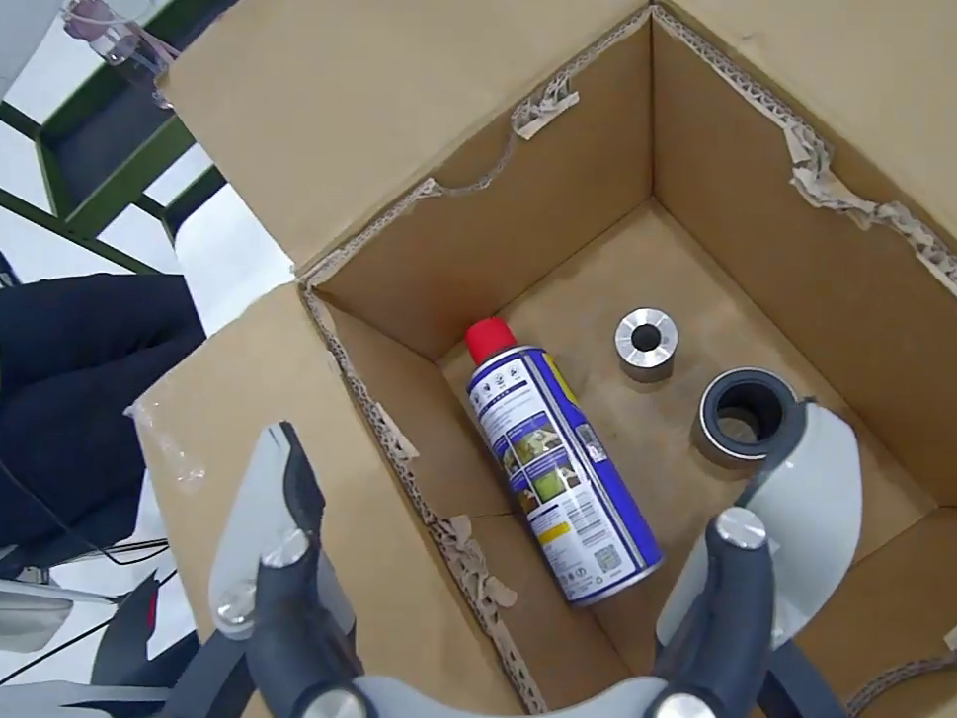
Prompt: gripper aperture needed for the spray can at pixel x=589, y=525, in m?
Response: Around 0.059 m across.

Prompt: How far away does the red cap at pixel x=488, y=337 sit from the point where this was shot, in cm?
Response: Its depth is about 32.3 cm.

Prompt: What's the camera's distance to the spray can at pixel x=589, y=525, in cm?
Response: That's 26.7 cm.

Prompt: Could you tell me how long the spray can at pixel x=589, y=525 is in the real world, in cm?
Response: Probably 19.1 cm.

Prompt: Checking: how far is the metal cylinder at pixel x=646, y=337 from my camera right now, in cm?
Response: Somewhere near 30.3 cm.

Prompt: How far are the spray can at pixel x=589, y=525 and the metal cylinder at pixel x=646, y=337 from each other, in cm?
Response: They're about 12.5 cm apart.

